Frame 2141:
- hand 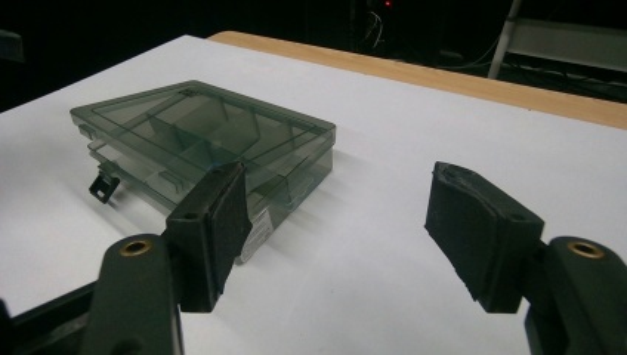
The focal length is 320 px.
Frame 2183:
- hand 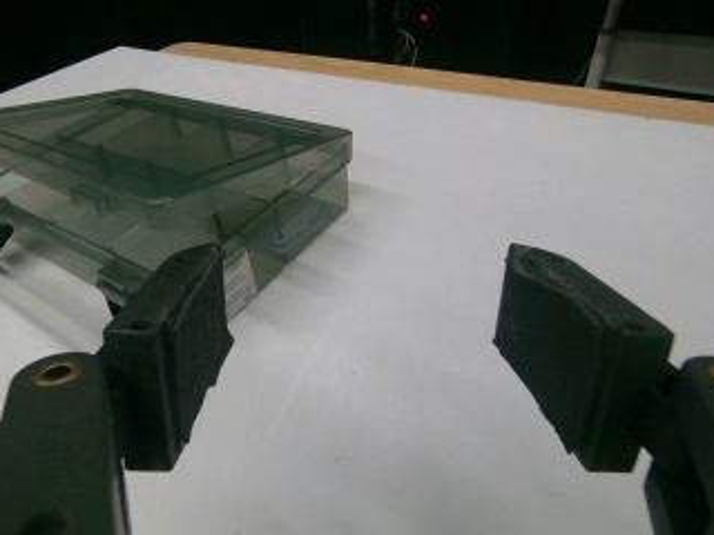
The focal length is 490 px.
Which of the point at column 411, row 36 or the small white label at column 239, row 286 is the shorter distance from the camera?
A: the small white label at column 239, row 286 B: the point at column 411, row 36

A

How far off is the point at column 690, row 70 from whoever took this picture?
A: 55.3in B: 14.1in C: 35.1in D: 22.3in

A

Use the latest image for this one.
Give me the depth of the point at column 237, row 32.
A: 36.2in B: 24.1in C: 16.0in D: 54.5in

D

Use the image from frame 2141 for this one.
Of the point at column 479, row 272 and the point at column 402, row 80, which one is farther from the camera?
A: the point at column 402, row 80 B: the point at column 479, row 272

A

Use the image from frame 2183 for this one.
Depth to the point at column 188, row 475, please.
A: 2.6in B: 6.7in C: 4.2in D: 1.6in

B

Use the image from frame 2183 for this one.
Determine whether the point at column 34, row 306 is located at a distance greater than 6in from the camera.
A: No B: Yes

B

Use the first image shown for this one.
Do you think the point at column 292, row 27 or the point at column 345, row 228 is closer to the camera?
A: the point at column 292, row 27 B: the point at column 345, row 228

B

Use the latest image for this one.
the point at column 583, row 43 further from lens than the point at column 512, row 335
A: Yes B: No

A

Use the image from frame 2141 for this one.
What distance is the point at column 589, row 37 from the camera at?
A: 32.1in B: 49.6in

B

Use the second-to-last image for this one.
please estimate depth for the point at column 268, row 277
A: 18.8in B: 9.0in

B

